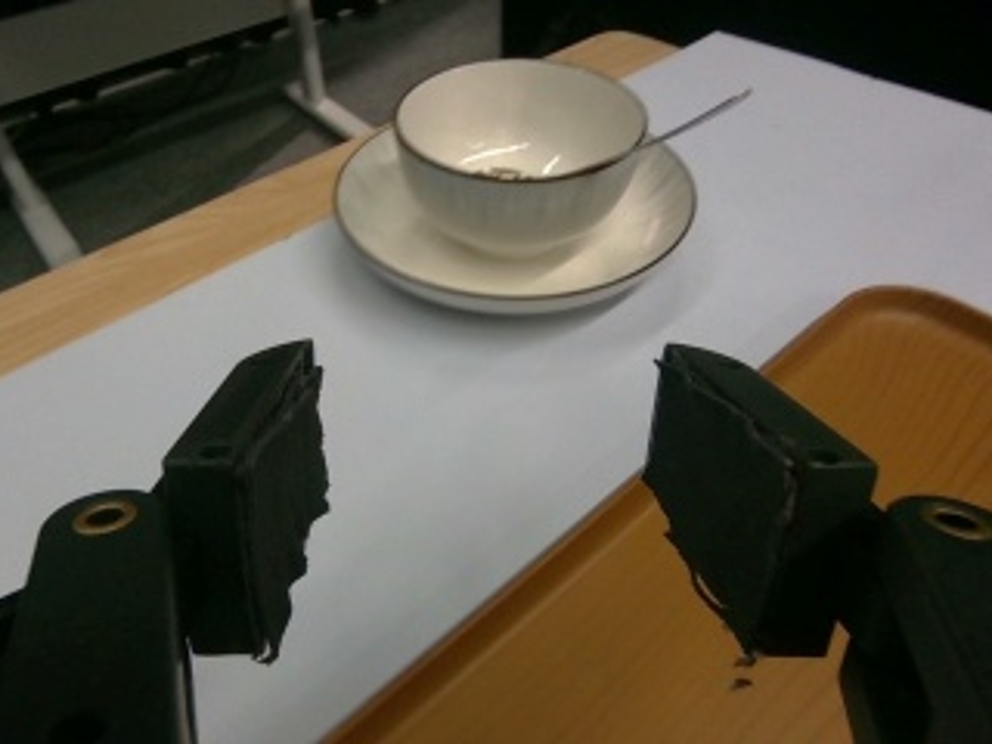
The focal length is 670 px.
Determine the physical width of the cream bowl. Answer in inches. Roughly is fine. Around 4 in, I'd say.
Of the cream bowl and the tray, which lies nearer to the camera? Should be the tray.
